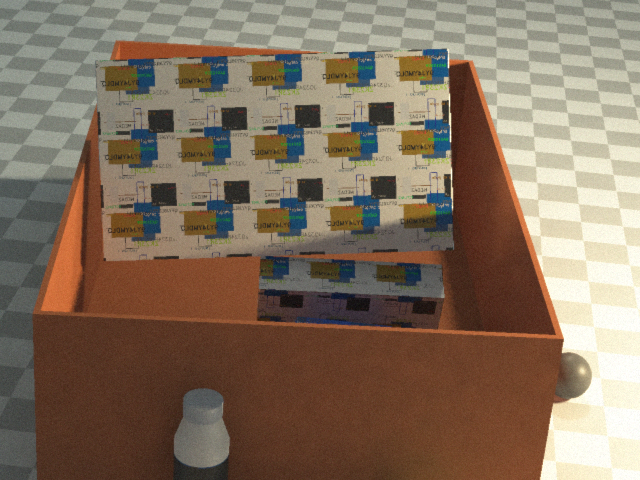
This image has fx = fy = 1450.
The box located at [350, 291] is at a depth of 1.3 m.
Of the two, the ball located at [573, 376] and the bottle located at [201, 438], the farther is the ball.
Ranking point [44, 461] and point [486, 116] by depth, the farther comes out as point [486, 116].
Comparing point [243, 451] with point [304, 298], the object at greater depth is point [304, 298].
